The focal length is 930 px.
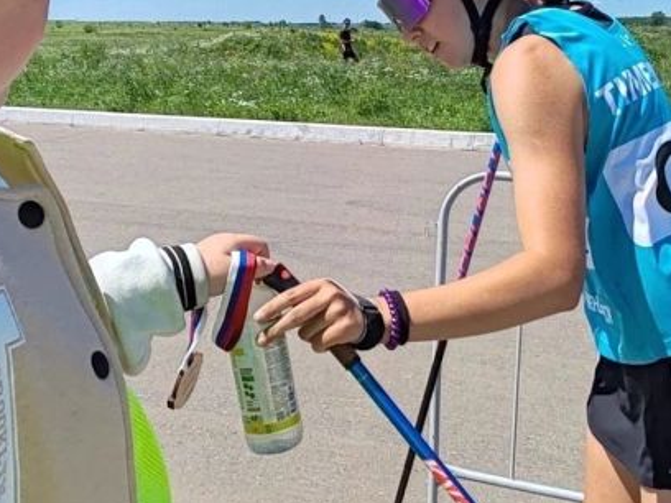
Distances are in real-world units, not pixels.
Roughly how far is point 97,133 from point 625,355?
1199 centimetres

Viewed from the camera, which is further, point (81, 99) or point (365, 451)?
point (81, 99)

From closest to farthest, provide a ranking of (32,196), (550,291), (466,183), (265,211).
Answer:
(32,196) → (550,291) → (466,183) → (265,211)

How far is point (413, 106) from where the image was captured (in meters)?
14.7

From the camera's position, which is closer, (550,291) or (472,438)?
(550,291)

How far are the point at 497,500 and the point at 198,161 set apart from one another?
296 inches

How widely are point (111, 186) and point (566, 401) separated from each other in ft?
19.4

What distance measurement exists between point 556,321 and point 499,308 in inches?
149

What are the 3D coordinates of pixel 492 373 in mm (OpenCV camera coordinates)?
(796, 617, 4739)

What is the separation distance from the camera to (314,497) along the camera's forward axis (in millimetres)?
3641

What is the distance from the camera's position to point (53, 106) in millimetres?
15803

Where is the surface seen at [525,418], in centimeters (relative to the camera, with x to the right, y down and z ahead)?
(87, 76, 427)

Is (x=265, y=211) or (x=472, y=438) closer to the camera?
(x=472, y=438)

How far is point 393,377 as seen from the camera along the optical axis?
467 centimetres

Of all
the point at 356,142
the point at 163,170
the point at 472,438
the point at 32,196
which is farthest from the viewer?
the point at 356,142

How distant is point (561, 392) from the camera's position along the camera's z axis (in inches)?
178

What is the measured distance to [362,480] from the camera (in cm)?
375

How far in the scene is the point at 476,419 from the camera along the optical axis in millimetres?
4256

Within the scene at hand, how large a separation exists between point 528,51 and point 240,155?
936cm

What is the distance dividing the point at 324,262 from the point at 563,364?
2.12m

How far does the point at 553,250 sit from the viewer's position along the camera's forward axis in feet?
5.72

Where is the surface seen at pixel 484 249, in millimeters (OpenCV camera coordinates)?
(1073, -20, 6688)

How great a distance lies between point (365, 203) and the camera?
27.4 ft
